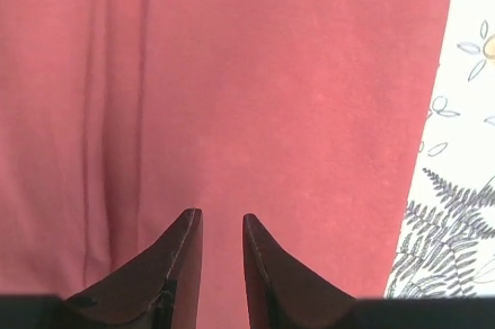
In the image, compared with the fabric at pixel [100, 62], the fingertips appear lower.
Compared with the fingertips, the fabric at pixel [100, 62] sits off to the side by 46 mm left.
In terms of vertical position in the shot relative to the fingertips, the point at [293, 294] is further down.
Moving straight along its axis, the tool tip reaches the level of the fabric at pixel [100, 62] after 56 mm.
